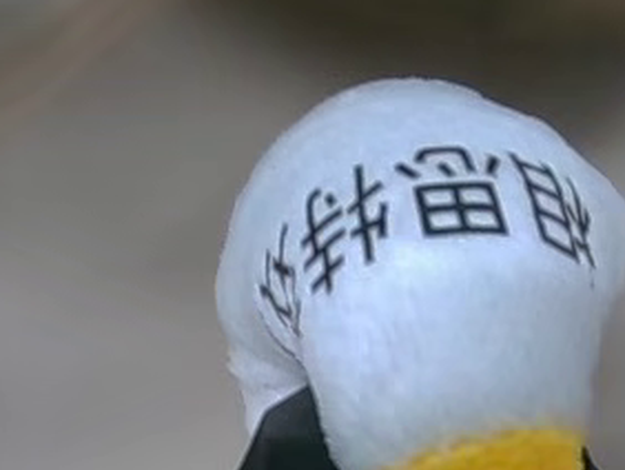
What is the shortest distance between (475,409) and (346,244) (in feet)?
0.060

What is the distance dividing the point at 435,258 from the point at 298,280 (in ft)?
0.046

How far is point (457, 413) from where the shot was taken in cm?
6.1

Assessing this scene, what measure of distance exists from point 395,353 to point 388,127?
0.026 m

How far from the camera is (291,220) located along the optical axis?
0.082 metres

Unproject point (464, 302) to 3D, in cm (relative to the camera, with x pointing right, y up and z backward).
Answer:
(1.1, -0.5, -6.5)

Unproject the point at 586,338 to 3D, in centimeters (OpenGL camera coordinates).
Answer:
(2.2, -0.8, -6.9)

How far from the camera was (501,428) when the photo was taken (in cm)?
6.1

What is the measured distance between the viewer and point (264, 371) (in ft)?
0.325

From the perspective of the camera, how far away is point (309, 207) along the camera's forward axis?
0.080 m

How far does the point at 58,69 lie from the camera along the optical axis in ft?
0.627

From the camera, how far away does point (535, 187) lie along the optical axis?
0.074 meters

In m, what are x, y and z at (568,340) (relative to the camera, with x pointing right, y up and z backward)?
(0.020, -0.008, -0.066)

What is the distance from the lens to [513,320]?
2.54 inches

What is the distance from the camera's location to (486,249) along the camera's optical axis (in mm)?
67
